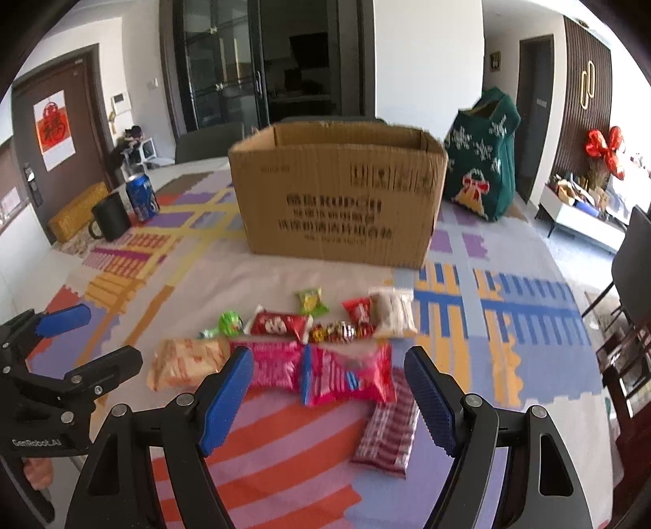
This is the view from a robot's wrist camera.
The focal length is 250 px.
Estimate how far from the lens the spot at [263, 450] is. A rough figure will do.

That's 6 in.

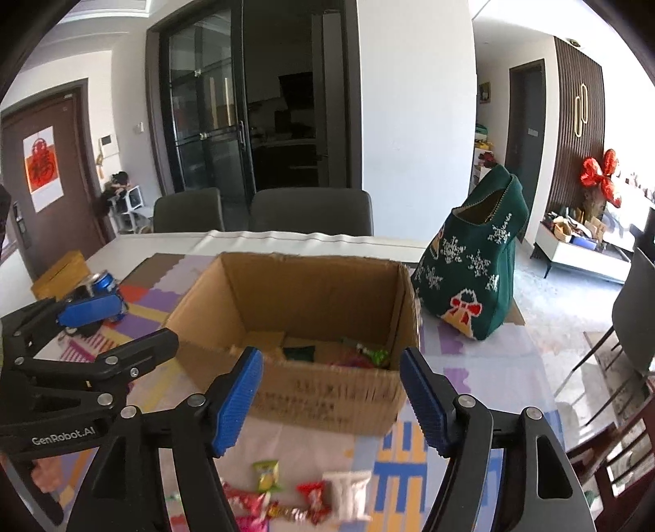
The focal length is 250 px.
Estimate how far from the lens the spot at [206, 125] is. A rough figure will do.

That's 53 in.

